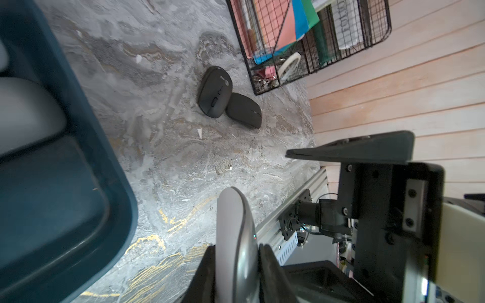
Operator: What does the grey mouse at <216, 83> measure lengthwise, in centimeters?
Robot: 8.6
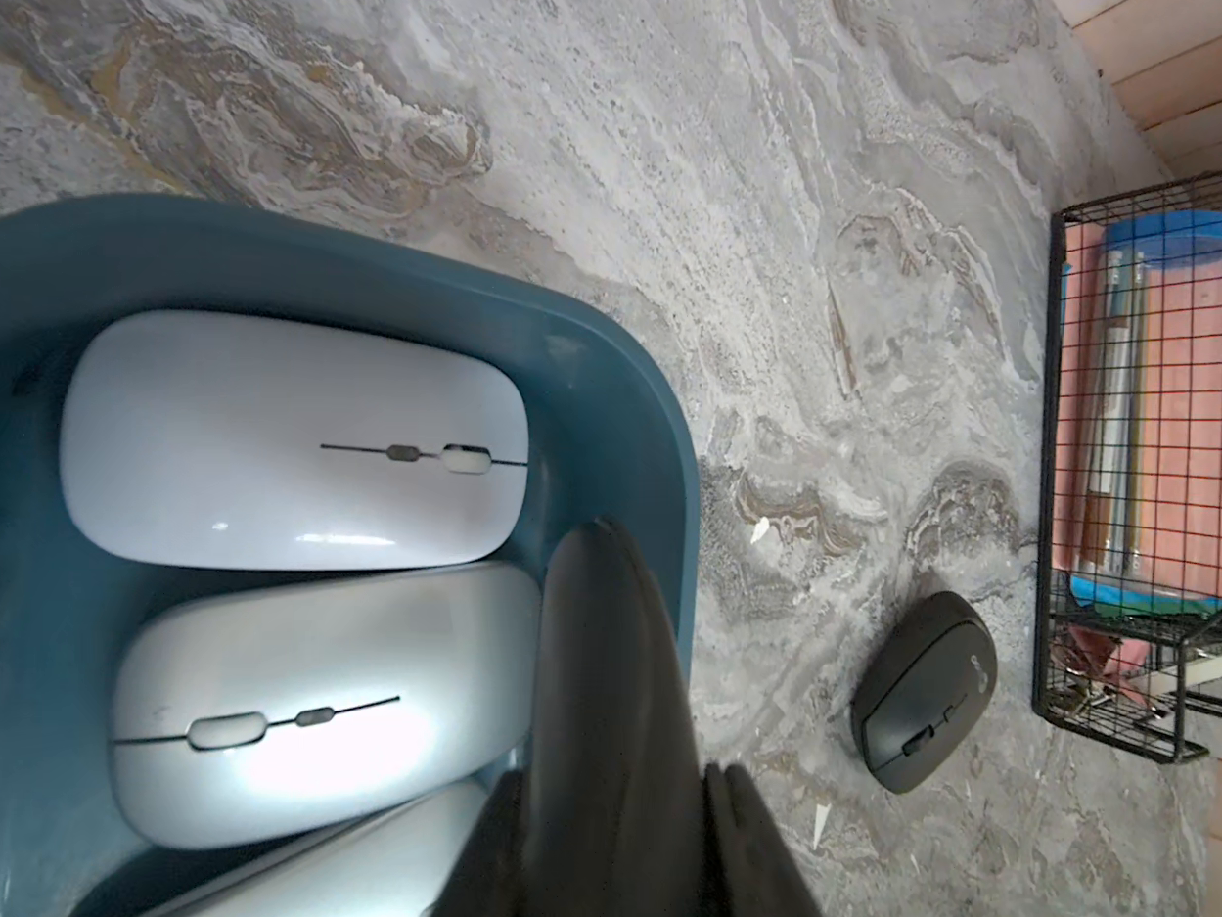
Operator: What does the dark mouse at <927, 683> measure lengthwise, in centimeters?
Robot: 8.6
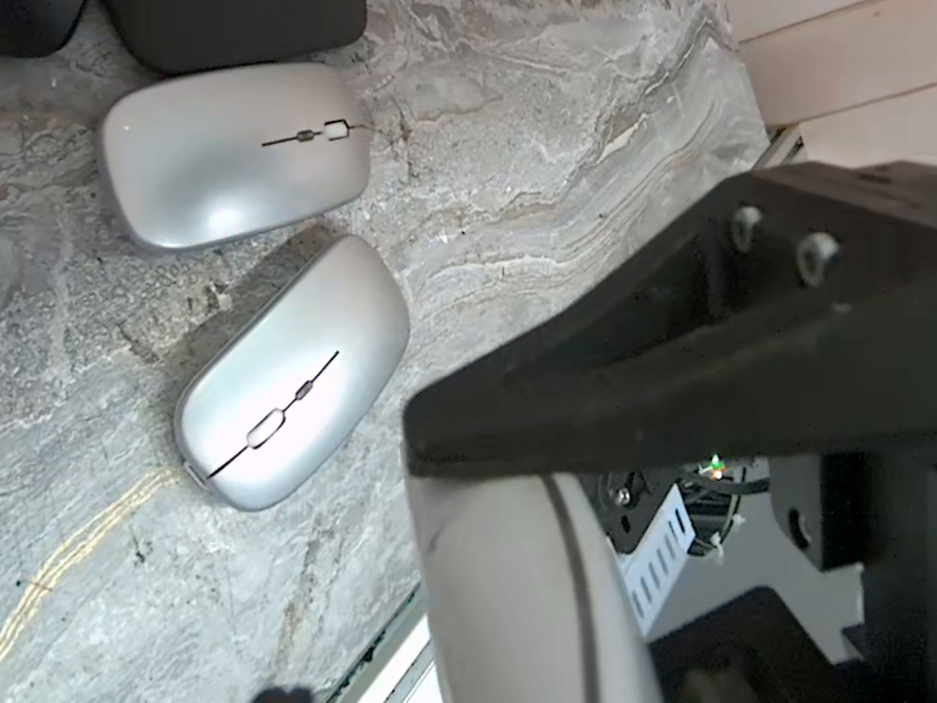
Operator: What does the silver mouse at <277, 402> measure lengthwise, in centimeters?
Robot: 10.3
